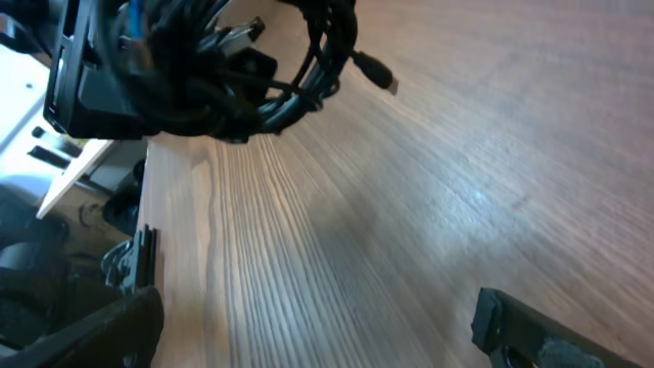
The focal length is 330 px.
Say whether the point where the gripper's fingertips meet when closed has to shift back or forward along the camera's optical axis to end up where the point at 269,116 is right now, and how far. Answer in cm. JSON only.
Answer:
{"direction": "forward", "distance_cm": 6.6}

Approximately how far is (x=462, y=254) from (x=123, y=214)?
2.512m

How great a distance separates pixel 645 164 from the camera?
172 mm

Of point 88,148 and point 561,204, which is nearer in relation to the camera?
point 561,204

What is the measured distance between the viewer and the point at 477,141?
241mm

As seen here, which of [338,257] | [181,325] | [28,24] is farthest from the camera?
[181,325]

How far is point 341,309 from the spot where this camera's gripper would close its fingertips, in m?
0.153

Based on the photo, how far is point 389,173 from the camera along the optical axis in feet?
0.910

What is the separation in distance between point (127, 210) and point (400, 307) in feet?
8.101

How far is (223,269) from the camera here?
34.9 centimetres

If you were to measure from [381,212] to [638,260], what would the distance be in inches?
5.84

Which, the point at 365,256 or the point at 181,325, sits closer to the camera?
the point at 365,256

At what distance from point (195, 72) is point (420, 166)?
0.594 feet

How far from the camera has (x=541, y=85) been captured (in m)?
0.234

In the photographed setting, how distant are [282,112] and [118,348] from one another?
11.6 cm

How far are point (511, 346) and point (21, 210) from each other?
113.51 inches

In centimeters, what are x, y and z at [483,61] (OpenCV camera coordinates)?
(13.6, -10.3, 27.9)

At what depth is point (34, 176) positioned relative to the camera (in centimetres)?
230.8

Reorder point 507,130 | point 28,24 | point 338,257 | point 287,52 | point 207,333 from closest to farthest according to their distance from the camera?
point 28,24 < point 507,130 < point 338,257 < point 207,333 < point 287,52

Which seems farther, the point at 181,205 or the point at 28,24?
the point at 181,205

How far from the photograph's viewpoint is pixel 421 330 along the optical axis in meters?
0.196

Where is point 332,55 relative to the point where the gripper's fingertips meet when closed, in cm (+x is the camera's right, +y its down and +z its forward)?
(0.4, -9.3, 5.7)

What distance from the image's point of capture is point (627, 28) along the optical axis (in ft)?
0.712

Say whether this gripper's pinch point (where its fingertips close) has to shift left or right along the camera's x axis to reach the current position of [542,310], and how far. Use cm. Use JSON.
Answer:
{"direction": "right", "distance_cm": 11.0}

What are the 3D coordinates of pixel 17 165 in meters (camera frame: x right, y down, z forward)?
(-2.111, -0.124, 2.264)

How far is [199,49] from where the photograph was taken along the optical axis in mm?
138

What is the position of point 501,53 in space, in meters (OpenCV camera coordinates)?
(0.147, -0.107, 0.272)
